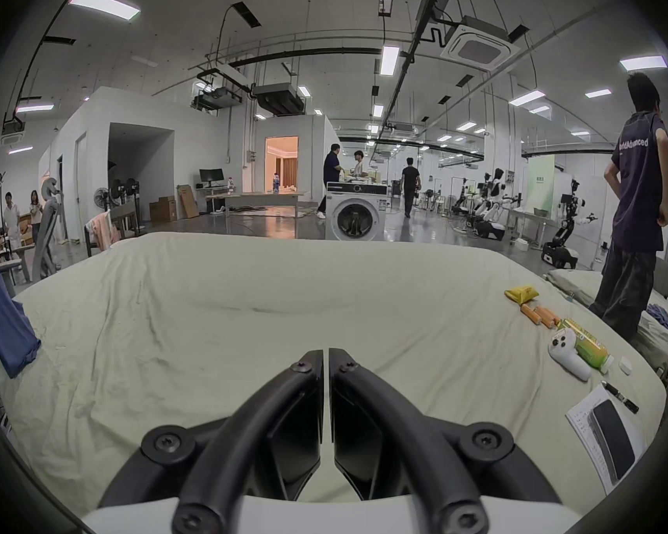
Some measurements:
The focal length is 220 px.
### i need the depth for the spot at pixel (266, 201)
Tell me briefly.
The spot at pixel (266, 201) sits about 1.93 m away.

### Tell me how far it is between the spot at pixel (390, 303) and the spot at pixel (268, 151). Tell me briefly.
Just about 7.57 m.

### How far is the spot at pixel (422, 349) to the spot at pixel (266, 201)? Tell me briefly.
Looks like 1.92 m.

### Can you estimate how far the spot at pixel (219, 358) is from the spot at pixel (300, 155)? Tell me briefly.
My estimate is 7.04 m.

### Of the spot at pixel (219, 358) and the spot at pixel (300, 155), which has the smaller depth? Tell me briefly.
It looks like the spot at pixel (219, 358) is nearer.

